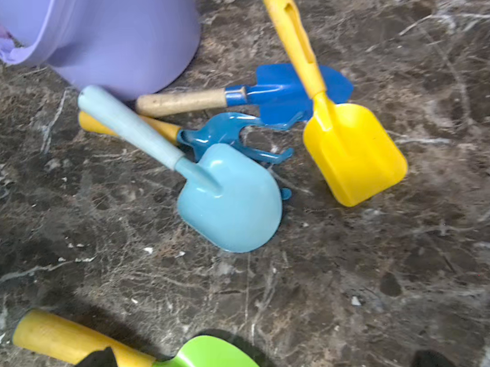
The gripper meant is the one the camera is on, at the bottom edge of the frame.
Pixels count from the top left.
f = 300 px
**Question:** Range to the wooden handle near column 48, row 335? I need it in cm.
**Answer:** Its depth is about 21.9 cm.

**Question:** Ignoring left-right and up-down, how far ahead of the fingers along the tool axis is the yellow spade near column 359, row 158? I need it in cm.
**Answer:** The yellow spade near column 359, row 158: 18.8 cm.

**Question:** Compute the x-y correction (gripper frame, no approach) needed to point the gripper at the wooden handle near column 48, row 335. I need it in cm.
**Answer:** The in-plane displacement from the gripper axis to the wooden handle near column 48, row 335 amounts to 15.4 cm to the left and 9.8 cm down.

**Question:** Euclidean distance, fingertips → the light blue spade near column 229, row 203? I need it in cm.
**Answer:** Looks like 17.9 cm.

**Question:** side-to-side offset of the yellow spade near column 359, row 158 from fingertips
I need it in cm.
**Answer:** Close to 8.5 cm to the right.

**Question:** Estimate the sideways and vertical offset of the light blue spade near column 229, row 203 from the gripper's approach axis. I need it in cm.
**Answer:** It's 2.9 cm to the left and 4.2 cm down in the gripper's frame.

